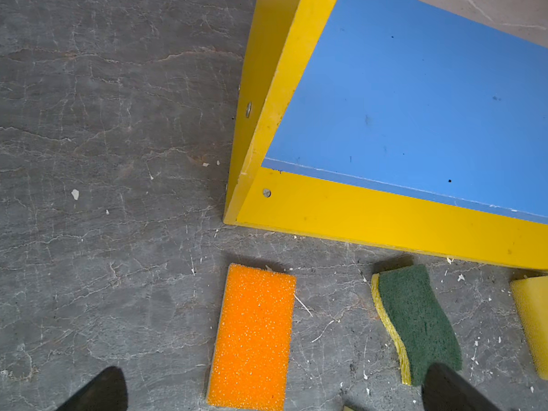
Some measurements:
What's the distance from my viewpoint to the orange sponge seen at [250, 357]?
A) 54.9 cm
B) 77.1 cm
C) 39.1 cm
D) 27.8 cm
D
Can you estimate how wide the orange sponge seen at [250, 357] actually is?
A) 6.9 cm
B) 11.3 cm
A
